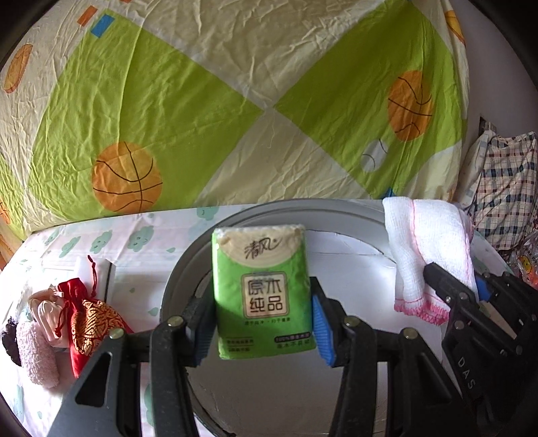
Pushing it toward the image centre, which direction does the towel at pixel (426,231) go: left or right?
left
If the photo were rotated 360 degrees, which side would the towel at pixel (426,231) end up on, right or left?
right
